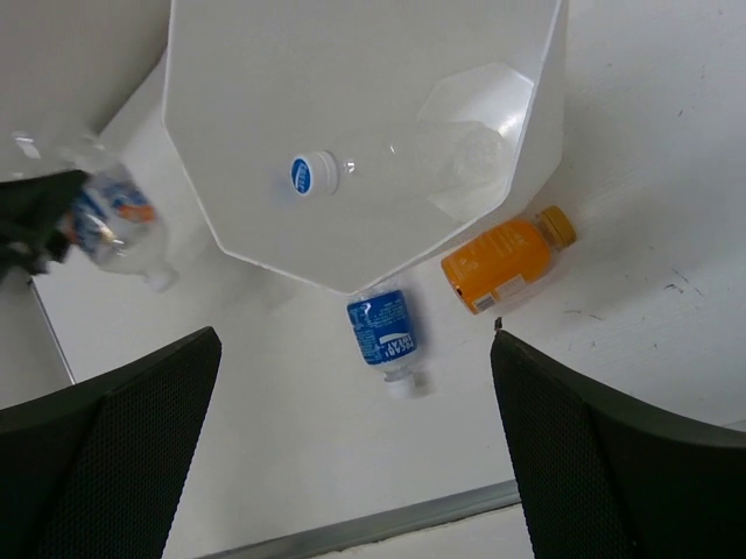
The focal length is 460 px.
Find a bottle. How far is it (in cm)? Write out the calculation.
Location: (506, 259)
Edges: (455, 290), (569, 221)
Apparent span = sqrt((569 - 455)^2 + (290 - 221)^2) = 133 px
Actual span: about 11.8 cm
Distance = focal length * actual span / apparent span = 460 * 11.8 / 133 = 40.8 cm
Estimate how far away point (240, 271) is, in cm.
63.5
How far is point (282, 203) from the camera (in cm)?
29.8
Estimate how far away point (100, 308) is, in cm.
80.0
